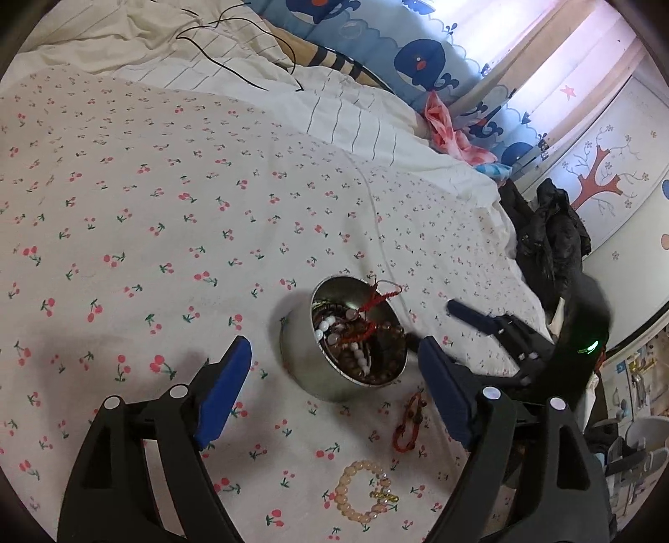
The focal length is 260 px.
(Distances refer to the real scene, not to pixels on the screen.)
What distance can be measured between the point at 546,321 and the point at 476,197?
0.485 metres

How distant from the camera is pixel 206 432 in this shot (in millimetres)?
63

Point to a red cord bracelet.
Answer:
(374, 302)

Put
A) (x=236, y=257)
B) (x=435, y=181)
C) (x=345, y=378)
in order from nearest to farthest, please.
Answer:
(x=345, y=378), (x=236, y=257), (x=435, y=181)

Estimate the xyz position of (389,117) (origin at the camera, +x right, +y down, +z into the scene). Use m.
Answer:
(0.188, -0.510, 0.724)

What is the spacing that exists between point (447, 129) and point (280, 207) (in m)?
0.803

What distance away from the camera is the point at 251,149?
295mm

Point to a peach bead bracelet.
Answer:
[361,493]

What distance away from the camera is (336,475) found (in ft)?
0.489

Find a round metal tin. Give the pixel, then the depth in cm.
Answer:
(309,375), 17.4 cm

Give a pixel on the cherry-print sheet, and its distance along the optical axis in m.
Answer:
[167,209], 0.185 m

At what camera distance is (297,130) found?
409 mm

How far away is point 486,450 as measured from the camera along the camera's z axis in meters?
0.045

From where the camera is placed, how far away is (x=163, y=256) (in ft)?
0.544

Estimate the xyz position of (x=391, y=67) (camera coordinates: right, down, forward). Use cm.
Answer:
(22.4, -77.9, 72.8)

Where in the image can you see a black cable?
(227, 68)

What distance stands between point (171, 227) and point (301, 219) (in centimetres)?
14.9

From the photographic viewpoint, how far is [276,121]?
0.381m

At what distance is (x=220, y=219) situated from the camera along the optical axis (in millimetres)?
217

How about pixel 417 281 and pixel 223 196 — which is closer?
pixel 223 196

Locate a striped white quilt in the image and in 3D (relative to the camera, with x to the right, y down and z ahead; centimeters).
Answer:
(356, 125), at (5.1, -32.5, 50.2)

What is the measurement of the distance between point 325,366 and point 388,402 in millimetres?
94

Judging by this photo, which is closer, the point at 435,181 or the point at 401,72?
the point at 435,181
